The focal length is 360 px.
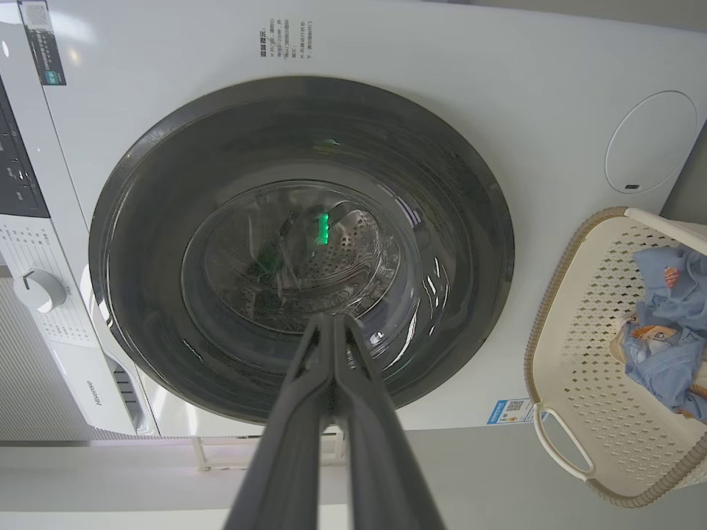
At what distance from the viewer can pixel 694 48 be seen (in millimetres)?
357

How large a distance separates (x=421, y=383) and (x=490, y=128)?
336mm

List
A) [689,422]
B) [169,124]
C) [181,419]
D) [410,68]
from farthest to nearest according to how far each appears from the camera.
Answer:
[181,419], [689,422], [410,68], [169,124]

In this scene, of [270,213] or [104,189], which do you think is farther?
[270,213]

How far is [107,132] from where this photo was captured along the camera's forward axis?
32.2cm

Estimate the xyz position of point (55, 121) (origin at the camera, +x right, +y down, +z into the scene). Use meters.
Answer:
(-0.278, -0.134, 0.310)

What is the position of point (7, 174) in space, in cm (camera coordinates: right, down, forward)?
(-34.8, -9.2, 32.9)

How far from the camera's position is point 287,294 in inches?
19.58

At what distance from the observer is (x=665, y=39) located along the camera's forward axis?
34.9 cm

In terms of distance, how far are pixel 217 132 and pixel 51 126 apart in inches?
6.67

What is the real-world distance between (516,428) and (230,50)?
84.2cm

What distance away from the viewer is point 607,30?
0.338m

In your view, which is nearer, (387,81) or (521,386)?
(387,81)

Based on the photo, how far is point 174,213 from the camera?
359 mm

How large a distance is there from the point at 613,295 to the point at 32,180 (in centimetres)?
67.9

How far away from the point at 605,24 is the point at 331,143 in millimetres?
270

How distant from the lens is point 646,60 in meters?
0.358

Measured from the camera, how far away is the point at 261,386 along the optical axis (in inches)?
20.12

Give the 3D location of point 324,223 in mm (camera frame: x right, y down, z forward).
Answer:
(-36, -51, 446)

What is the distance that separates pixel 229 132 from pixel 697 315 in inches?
17.29

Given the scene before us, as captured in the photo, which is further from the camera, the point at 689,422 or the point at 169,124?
the point at 689,422

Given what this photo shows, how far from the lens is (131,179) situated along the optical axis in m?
0.309

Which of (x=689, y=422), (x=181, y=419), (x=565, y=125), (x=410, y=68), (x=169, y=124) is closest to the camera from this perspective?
(x=169, y=124)
